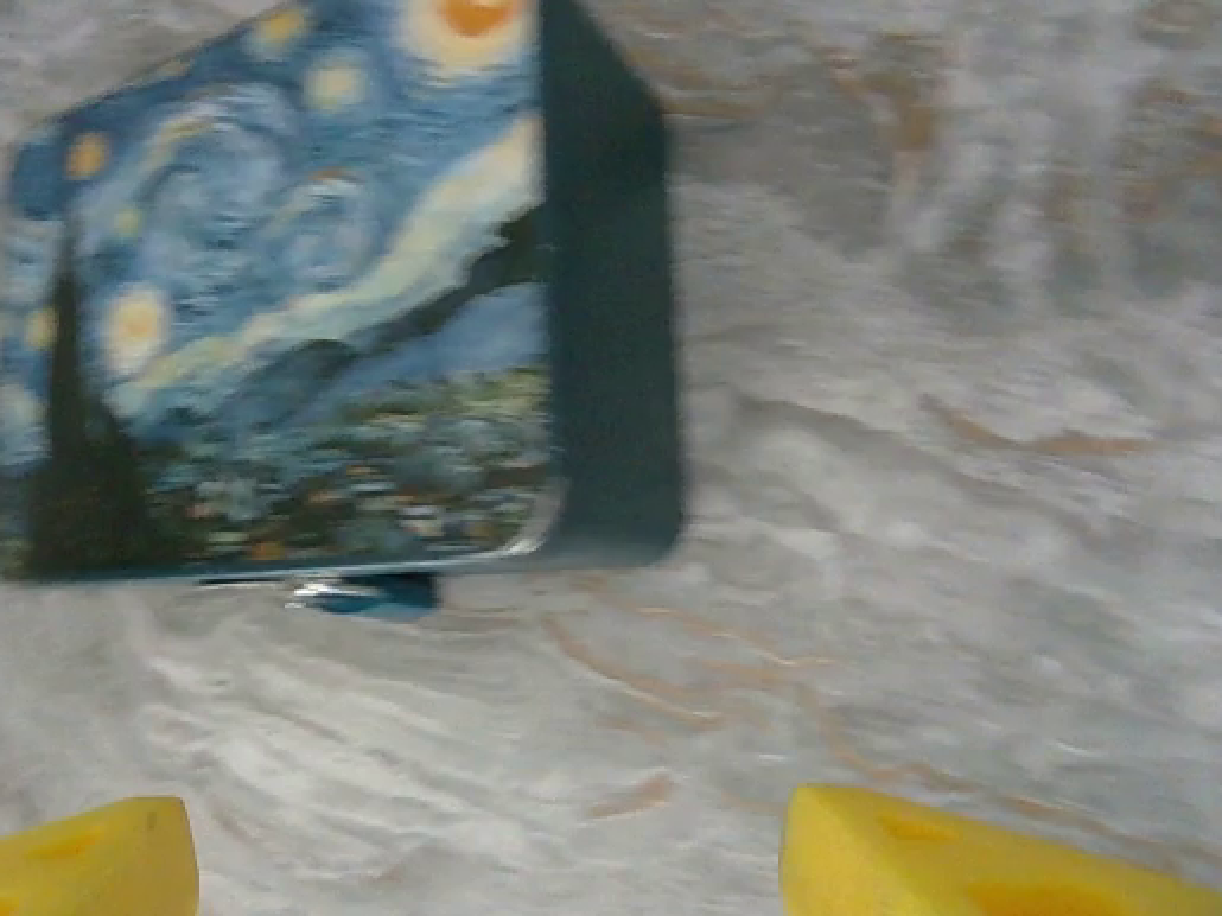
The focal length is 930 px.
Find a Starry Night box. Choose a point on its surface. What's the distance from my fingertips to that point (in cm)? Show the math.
Where the fingertips would meet: pixel (489, 835), depth ≈ 9.4 cm
Starry Night box: pixel (335, 300), depth ≈ 19.0 cm
Ahead = object depth - fingertip depth = 19.0 - 9.4 = 9.6 cm
Right of the fingertips ≈ -3.0 cm
Down from the fingertips ≈ -7.3 cm
Straight-line distance = √(ahead² + right² + down²) = √(9.6² + (-3.0)² + (-7.3)²) = 12.4 cm
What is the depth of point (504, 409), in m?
0.166
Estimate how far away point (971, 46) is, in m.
0.201
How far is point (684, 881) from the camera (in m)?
0.213
